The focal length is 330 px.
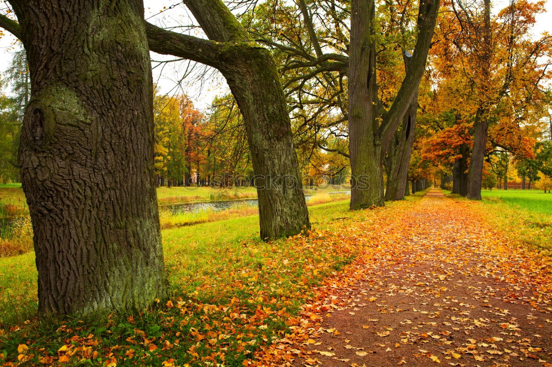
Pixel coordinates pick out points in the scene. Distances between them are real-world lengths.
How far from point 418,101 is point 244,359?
2249cm

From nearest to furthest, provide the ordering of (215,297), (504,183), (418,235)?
(215,297)
(418,235)
(504,183)

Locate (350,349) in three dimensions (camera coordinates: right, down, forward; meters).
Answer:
(0.75, 1.68, 3.38)

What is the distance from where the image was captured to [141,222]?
11.9 ft

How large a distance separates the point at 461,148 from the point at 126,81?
27599mm

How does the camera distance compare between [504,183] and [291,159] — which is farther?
[504,183]

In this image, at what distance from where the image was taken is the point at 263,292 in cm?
443

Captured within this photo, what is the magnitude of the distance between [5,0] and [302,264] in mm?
7221

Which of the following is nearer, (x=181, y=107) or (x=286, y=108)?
(x=286, y=108)

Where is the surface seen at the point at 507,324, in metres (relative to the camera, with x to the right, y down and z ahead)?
(2.59, 1.58, 3.75)

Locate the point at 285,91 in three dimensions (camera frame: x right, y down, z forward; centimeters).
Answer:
(41, -392, 1429)

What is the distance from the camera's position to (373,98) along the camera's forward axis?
51.4 feet

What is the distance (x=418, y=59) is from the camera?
11.8 meters

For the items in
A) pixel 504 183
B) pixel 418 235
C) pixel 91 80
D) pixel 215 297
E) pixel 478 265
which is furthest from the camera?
pixel 504 183

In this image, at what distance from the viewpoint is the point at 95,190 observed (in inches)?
129

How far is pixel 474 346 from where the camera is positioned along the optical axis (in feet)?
10.8

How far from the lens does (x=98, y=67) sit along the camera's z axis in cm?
331

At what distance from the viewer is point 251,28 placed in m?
12.0

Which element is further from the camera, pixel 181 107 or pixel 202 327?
pixel 181 107

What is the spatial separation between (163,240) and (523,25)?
1943 cm

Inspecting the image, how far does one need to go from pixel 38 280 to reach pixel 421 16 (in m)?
12.7

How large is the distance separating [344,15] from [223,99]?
6246 millimetres

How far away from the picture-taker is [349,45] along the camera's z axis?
1362cm
